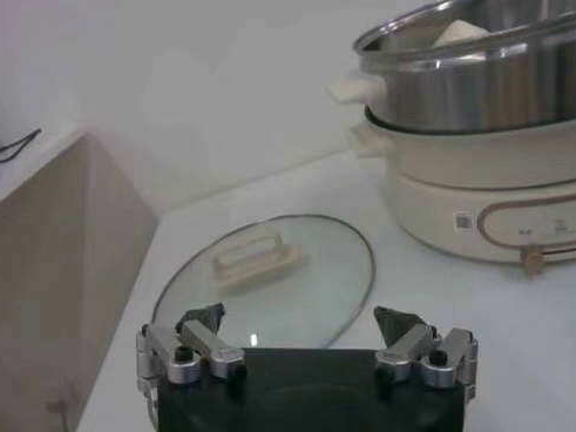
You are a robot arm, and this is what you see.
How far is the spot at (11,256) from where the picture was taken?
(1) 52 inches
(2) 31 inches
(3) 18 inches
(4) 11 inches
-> 2
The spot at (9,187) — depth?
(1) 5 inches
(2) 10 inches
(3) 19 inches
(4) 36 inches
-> 3
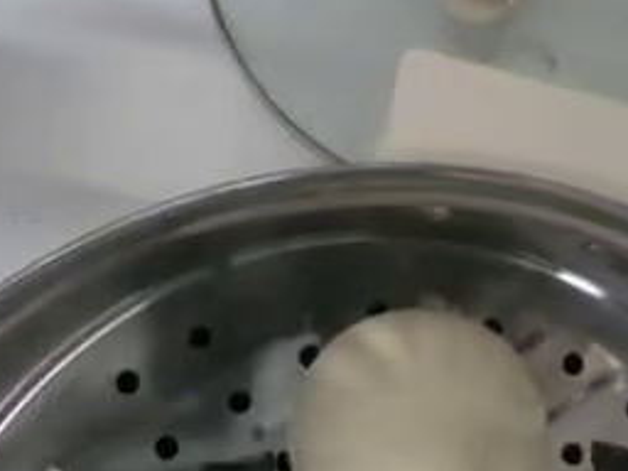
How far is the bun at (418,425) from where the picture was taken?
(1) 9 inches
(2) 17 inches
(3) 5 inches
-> 1
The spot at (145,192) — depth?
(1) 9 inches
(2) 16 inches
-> 2
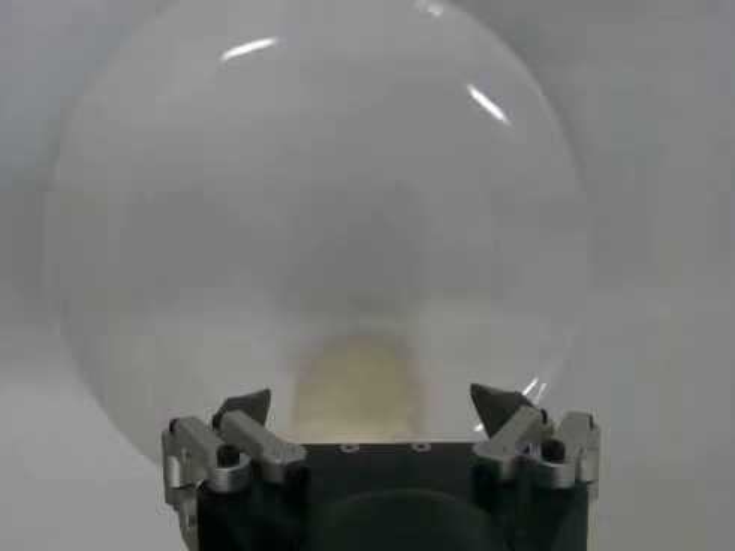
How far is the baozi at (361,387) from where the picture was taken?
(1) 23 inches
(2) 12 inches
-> 2
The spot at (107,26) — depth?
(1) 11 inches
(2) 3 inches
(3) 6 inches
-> 1
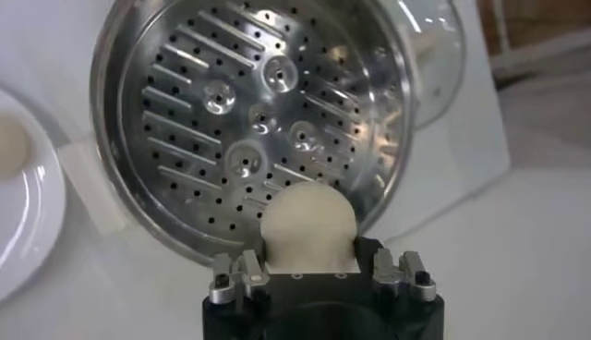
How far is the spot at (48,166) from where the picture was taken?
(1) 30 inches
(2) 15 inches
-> 2
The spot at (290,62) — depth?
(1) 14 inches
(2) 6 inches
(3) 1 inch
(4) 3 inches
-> 1
